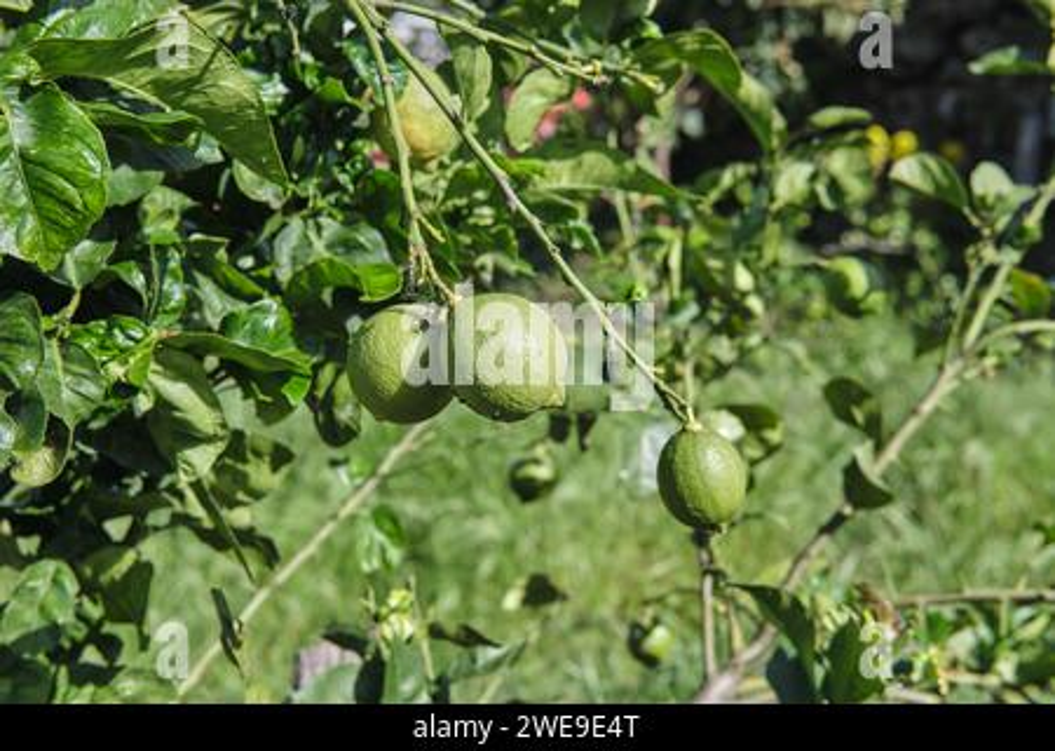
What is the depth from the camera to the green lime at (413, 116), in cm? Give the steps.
Edges: (429, 71), (429, 163)
Physical size parallel to the image plane ≈ 4.5 cm
Size in the image = 163 − 71 = 92 px
Focal length ≈ 3370 px
Depth = focal length × physical size / size in the image = 3370 × 4.5 / 92 = 164.8 cm
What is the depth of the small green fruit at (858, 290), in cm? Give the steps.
Edges: (854, 256), (854, 317)
Physical size parallel to the image plane ≈ 3.7 cm
Size in the image = 317 − 256 = 61 px
Depth = focal length × physical size / size in the image = 3370 × 3.7 / 61 = 204.4 cm
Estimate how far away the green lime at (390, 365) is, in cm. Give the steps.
Edges: (399, 304), (399, 424)
Physical size parallel to the image plane ≈ 5.4 cm
Size in the image = 424 − 304 = 120 px
Depth = focal length × physical size / size in the image = 3370 × 5.4 / 120 = 151.7 cm
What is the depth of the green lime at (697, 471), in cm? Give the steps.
Edges: (698, 424), (698, 529)
Physical size parallel to the image plane ≈ 4.8 cm
Size in the image = 529 − 424 = 105 px
Depth = focal length × physical size / size in the image = 3370 × 4.8 / 105 = 154.1 cm
